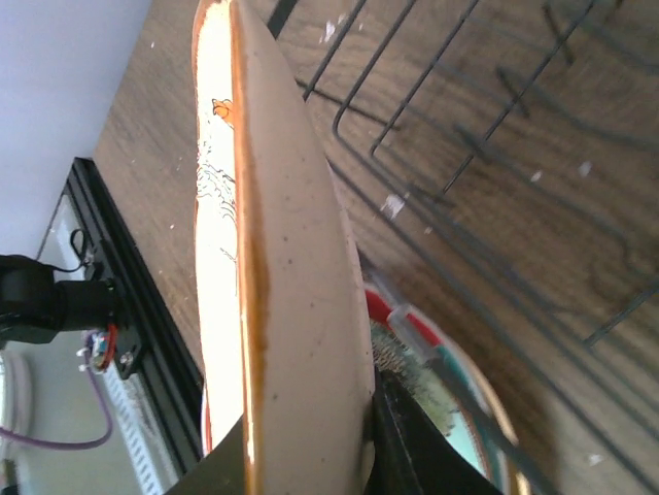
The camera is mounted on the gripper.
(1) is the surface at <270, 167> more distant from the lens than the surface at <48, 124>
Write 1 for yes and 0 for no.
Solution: 0
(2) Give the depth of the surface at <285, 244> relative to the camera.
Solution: Along the camera's viewing axis, the surface at <285, 244> is 6.5 cm out.
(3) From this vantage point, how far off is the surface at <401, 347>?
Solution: The photo places the surface at <401, 347> at a depth of 21.6 cm.
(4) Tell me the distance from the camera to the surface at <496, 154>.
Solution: The distance from the camera to the surface at <496, 154> is 23.5 cm.
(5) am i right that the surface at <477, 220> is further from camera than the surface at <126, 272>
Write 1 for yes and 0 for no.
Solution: 0
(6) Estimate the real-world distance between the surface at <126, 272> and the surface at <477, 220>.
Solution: The 3D distance between the surface at <126, 272> and the surface at <477, 220> comes to 42.8 cm.
